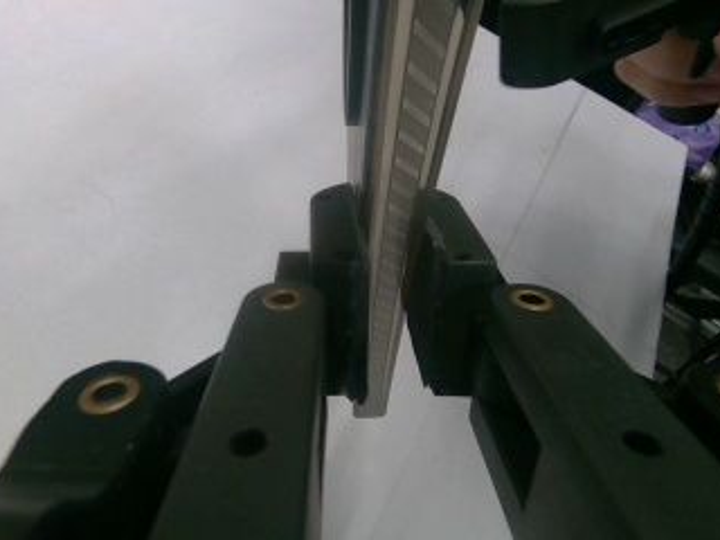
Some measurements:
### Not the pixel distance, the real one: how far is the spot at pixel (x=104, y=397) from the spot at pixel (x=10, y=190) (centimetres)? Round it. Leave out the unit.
22

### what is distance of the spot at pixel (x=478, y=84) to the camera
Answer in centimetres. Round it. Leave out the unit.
41

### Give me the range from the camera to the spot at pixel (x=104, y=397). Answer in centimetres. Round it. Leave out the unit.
6

